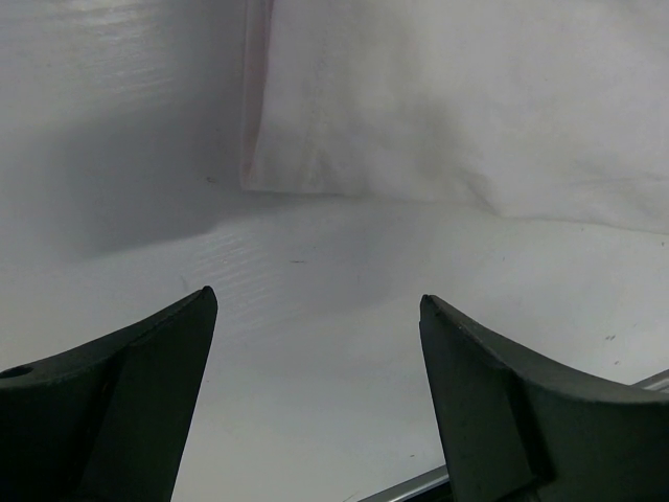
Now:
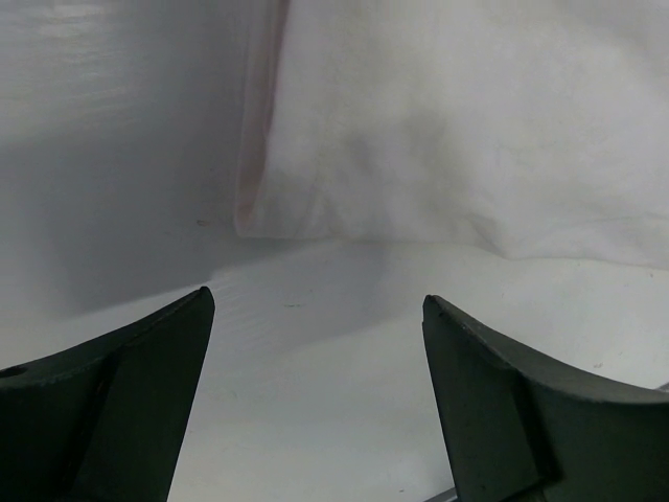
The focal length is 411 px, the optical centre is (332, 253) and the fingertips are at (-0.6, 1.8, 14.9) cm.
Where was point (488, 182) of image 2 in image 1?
[478, 140]
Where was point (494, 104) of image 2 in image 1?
[479, 62]
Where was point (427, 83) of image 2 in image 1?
[411, 43]
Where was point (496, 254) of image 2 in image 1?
[492, 214]
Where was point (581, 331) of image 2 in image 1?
[591, 299]
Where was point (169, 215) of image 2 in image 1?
[181, 172]
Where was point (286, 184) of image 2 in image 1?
[281, 143]
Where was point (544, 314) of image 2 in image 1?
[549, 279]
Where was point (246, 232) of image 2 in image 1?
[248, 186]
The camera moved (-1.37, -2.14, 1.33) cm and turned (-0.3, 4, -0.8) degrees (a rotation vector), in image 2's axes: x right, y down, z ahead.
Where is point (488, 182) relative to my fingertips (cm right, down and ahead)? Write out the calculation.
Match in image 1: (478, 140)
Lens distortion: small
With the camera's turn undone = (478, 140) rotated by (0.3, -4, 0.8) degrees = (448, 142)
Disparity in x = 448 − 488 = -40 px
Pixels from centre = 448 − 332 = 116 px
Depth = (focal length × move right − pixels from centre × move ahead) ÷ disparity = (411 × (-1.37) − 116 × 1.33) ÷ (-40) = (-563.07 − 154.28) ÷ (-40) = -717.35 ÷ (-40) = 17.9 cm
Right of the camera = (x − centre x) × depth ÷ focal length = (488 − 332) × 17.9 ÷ 411 = 6.8 cm
Down from the camera = (y − centre y) × depth ÷ focal length = (182 − 253) × 17.9 ÷ 411 = -3.1 cm
Offset = (right, down, depth) − fingertips = (6.8, -3.1, 17.9) − (-0.6, 1.8, 14.9) = (7.4, -4.9, 3.0) cm
Would the fingertips close on that exact spot? no
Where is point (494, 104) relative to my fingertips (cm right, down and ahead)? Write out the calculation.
Match in image 1: (479, 62)
Lens distortion: small
With the camera's turn undone = (479, 62) rotated by (0.3, -4, 0.8) degrees = (450, 66)
Disparity in x = 450 − 494 = -44 px
Pixels from centre = 450 − 332 = 118 px
Depth = (focal length × move right − pixels from centre × move ahead) ÷ disparity = (411 × (-1.37) − 118 × 1.33) ÷ (-44) = (-563.07 − 156.94) ÷ (-44) = -720.01 ÷ (-44) = 16.4 cm
Right of the camera = (x − centre x) × depth ÷ focal length = (494 − 332) × 16.4 ÷ 411 = 6.5 cm
Down from the camera = (y − centre y) × depth ÷ focal length = (104 − 253) × 16.4 ÷ 411 = -5.9 cm
Offset = (right, down, depth) − fingertips = (6.5, -5.9, 16.4) − (-0.6, 1.8, 14.9) = (7.1, -7.7, 1.5) cm
Would the fingertips close on that exact spot? no
